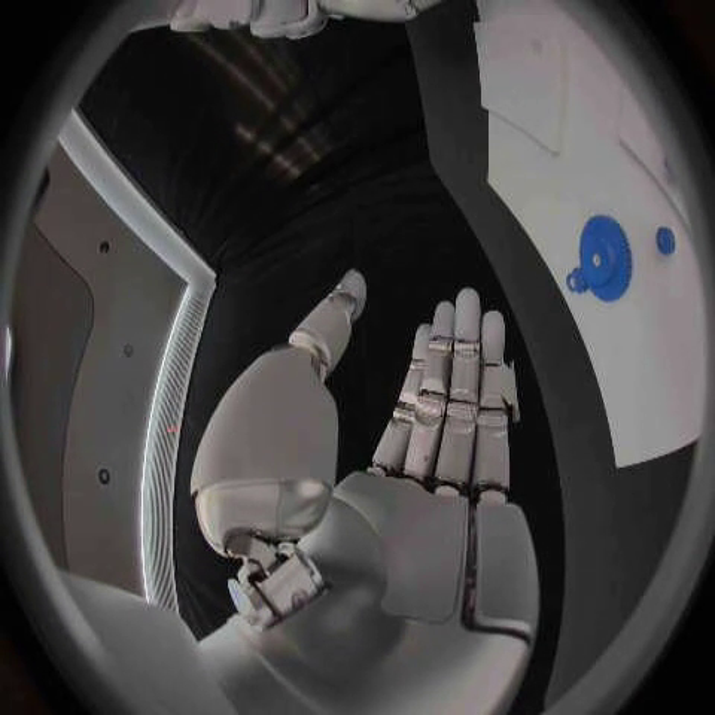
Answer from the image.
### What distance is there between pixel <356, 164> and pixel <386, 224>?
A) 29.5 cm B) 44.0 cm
B

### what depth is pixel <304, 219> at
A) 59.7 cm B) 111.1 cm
B

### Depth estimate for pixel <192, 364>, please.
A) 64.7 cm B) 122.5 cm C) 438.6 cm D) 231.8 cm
B

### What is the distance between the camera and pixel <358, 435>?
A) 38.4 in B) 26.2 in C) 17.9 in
B

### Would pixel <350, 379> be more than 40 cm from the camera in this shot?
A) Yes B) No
A

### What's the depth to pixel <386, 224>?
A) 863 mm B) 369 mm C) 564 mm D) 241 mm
A

